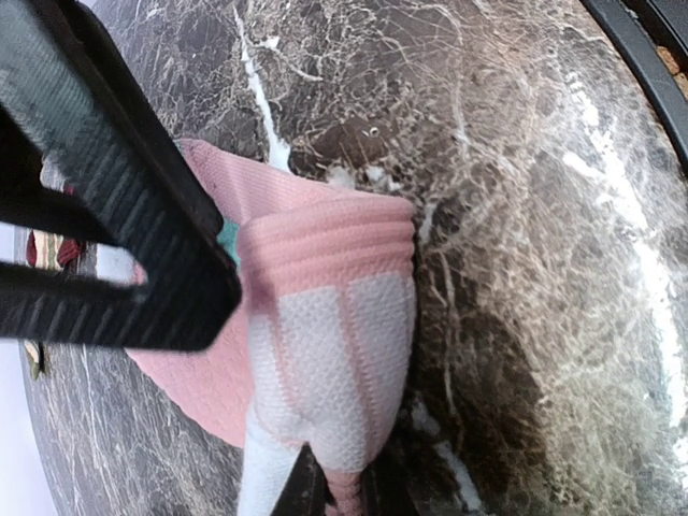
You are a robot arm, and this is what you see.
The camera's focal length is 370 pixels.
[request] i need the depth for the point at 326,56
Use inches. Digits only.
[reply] 4.6
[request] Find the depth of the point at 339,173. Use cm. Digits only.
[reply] 11.1
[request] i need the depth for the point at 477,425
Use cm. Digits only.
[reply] 8.4
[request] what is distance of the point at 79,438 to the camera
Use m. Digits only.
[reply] 0.248
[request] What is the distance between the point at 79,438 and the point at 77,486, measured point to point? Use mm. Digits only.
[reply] 87
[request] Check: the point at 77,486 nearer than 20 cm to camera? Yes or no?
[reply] No
